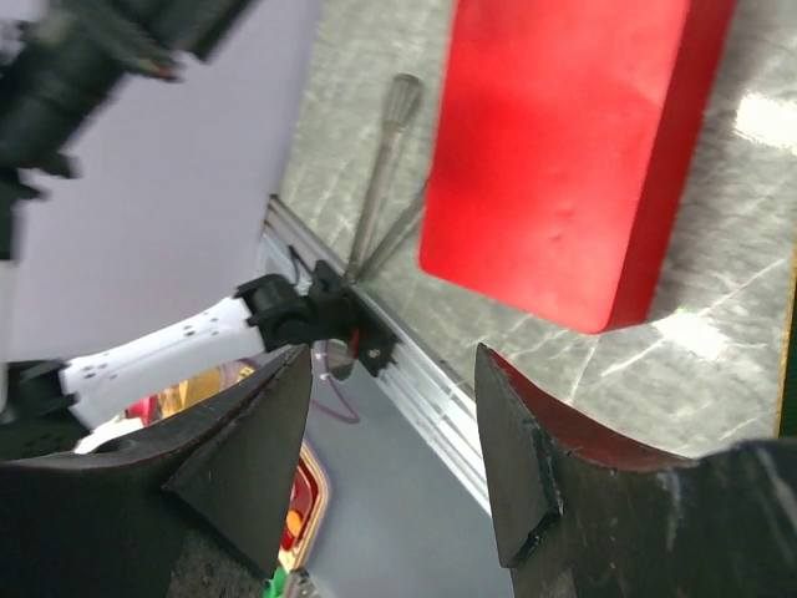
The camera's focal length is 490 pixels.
Q1. The red box at 574,99 sits on which side of the fingers, left or right?
A1. right

Q2. How far in the gripper's pointing direction does the red box at 574,99 lie beyond the fingertips? (in millimetres) Roughly is fine. Spell it out.
A2. two hundred forty-two millimetres

